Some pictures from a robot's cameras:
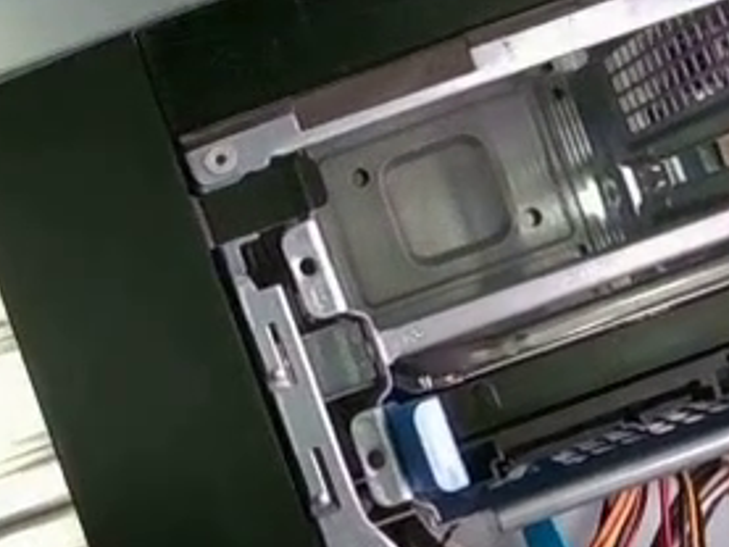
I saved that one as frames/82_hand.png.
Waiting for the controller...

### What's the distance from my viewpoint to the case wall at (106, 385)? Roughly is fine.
0.17 meters

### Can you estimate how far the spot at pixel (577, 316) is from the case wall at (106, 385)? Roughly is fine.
0.09 meters

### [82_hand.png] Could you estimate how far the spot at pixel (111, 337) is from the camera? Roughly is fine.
0.17 meters

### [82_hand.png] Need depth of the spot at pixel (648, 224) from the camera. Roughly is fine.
0.34 meters

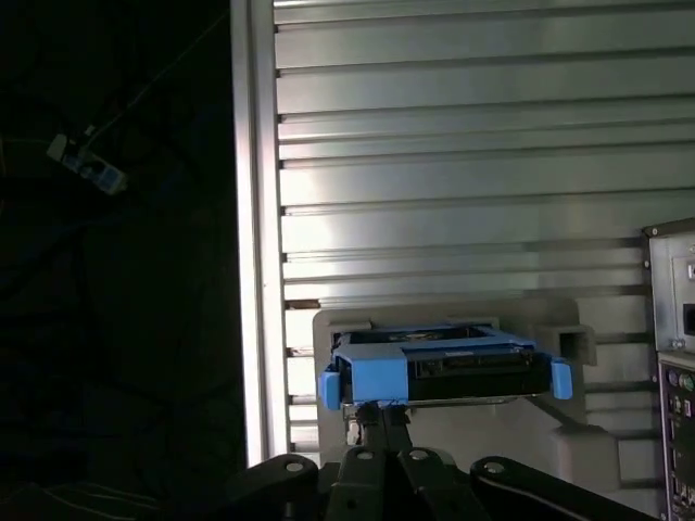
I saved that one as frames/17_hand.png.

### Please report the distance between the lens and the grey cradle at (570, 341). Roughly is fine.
0.33 meters

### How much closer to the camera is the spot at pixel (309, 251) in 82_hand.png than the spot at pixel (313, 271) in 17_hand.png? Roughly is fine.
0.18 meters

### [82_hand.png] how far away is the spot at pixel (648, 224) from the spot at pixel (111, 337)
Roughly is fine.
0.22 meters

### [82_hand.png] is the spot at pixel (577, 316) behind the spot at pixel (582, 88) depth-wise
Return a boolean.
false

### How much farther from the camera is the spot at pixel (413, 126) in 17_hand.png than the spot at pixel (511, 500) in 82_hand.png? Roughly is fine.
0.16 meters

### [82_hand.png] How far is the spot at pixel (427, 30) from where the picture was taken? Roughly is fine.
0.17 meters

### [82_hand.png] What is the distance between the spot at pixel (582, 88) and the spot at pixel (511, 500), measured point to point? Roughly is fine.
0.18 meters

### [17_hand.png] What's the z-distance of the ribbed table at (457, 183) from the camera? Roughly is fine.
0.36 meters

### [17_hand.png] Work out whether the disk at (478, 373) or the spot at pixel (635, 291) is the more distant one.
the spot at pixel (635, 291)

